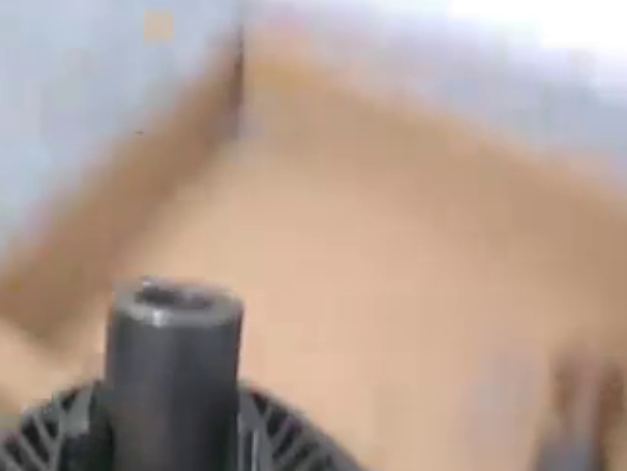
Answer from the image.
<question>Which is nearer to us in this shot, the point at (254, 290) or the black sleeve at (170, 412)? Use a full sentence.</question>
<answer>In the comparison between the point at (254, 290) and the black sleeve at (170, 412), the closer to the camera is the black sleeve at (170, 412).</answer>
<question>Quick one: depth of the point at (18, 470)? Tell me briefly.</question>
<answer>The depth of the point at (18, 470) is 0.099 m.</answer>
<question>closest to cam between the cardboard box at (395, 252) and the point at (140, 376)? Use a full sentence.</question>
<answer>In the comparison between the cardboard box at (395, 252) and the point at (140, 376), the closer to the camera is the point at (140, 376).</answer>
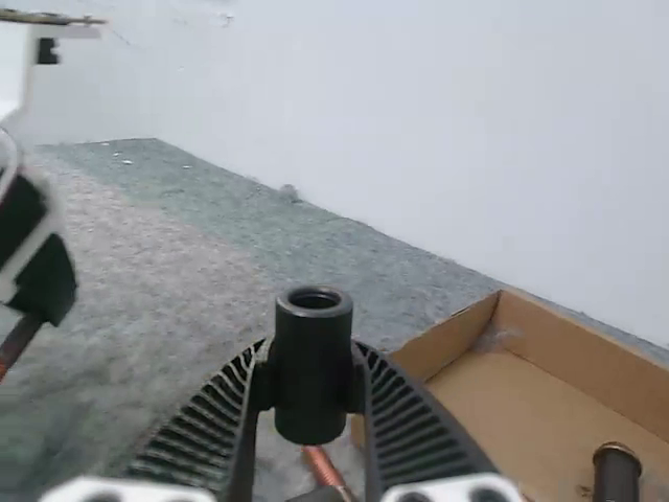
<question>Which is nearer to us in this shot, the point at (328, 434) or the plain white wall at (418, 126)? Use a full sentence.</question>
<answer>In the comparison between the point at (328, 434) and the plain white wall at (418, 126), the closer to the camera is the point at (328, 434).</answer>
<question>Quick one: depth of the black sleeve at (312, 361)? Tell me briefly.</question>
<answer>The depth of the black sleeve at (312, 361) is 0.108 m.</answer>
<question>closest to cam between the point at (510, 268) and the point at (630, 157)? Use a full sentence.</question>
<answer>In the comparison between the point at (510, 268) and the point at (630, 157), the closer to the camera is the point at (630, 157).</answer>
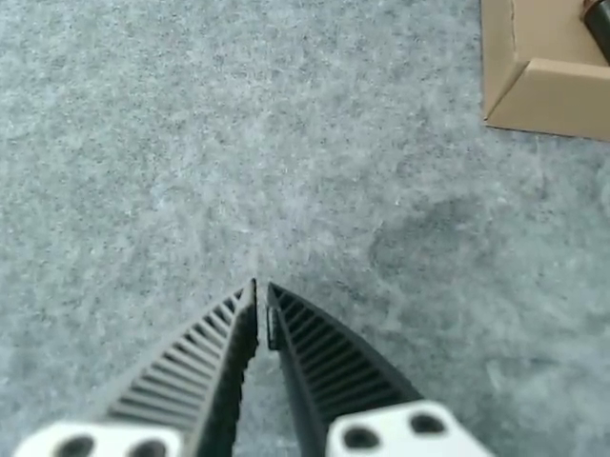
<question>Quick one: depth of the point at (463, 126)? Tell me briefly.</question>
<answer>The depth of the point at (463, 126) is 0.186 m.</answer>
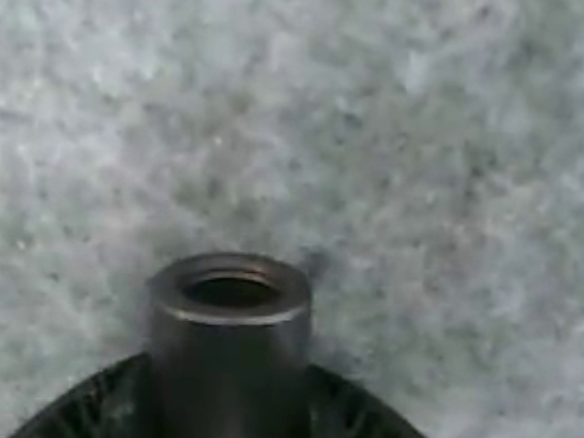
<question>Quick one: depth of the dark metal sleeve at (225, 366)? Use a full sentence.</question>
<answer>The depth of the dark metal sleeve at (225, 366) is 0.106 m.</answer>
